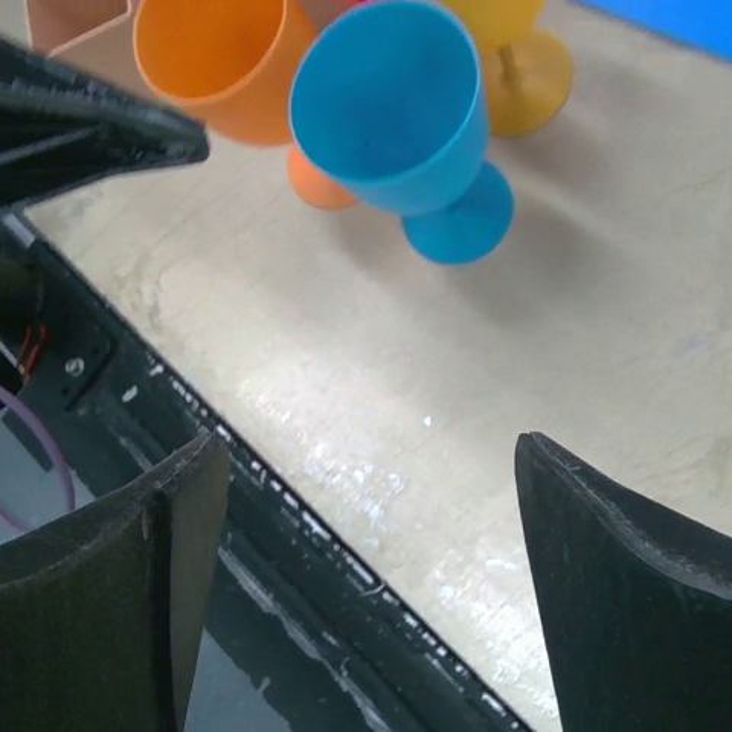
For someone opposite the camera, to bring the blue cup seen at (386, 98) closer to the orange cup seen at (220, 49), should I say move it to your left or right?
right
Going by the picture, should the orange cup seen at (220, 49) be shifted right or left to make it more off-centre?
left
